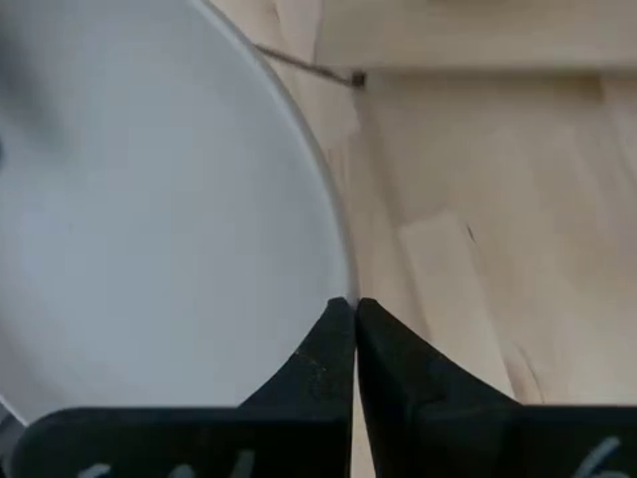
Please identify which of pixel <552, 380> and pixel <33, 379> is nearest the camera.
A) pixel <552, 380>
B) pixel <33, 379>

B

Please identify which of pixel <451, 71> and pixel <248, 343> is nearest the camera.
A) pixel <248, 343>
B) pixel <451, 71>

A

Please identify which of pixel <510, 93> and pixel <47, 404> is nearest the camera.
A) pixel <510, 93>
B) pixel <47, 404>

B

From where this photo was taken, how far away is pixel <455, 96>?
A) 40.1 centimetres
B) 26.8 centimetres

B

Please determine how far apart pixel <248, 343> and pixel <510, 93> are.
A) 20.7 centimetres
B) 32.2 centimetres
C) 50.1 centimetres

A

